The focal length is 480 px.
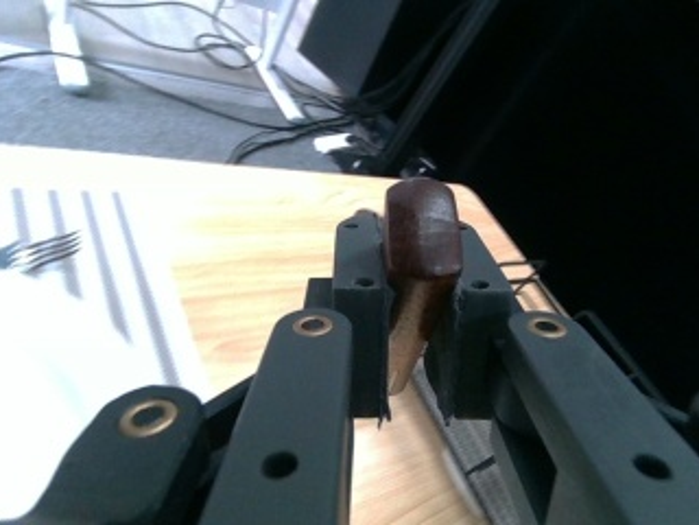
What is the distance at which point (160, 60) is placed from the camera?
1.769 meters

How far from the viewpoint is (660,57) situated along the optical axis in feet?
3.788

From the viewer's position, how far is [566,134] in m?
1.373

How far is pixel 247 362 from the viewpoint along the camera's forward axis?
364mm

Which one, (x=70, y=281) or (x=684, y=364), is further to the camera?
(x=684, y=364)

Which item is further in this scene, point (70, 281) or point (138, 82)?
point (138, 82)

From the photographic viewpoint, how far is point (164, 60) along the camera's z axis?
1.779 metres

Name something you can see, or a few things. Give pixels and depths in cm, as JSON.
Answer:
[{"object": "fork", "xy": [25, 250], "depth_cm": 33.1}, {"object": "handle", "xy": [422, 246], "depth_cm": 8.5}]

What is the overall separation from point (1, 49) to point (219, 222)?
140.2 centimetres

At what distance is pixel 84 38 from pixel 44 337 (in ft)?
5.680

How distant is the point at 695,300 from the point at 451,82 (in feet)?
3.275

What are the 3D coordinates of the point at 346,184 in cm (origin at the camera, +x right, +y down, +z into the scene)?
(-0.3, -9.7, 59.2)

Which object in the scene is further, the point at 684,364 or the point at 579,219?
the point at 579,219

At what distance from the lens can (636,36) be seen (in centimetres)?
119.8

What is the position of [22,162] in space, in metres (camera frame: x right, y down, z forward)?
(-0.261, -0.080, 0.390)

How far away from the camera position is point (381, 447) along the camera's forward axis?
365 mm

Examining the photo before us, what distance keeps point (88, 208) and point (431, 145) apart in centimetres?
161.8

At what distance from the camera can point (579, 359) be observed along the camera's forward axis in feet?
0.219
